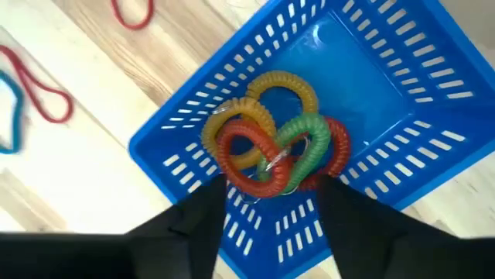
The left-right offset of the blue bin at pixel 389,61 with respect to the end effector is seven centimetres right.
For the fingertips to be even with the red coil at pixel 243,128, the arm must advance five centimetres.
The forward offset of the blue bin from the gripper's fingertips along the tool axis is six centimetres.
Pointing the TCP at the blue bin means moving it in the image up.
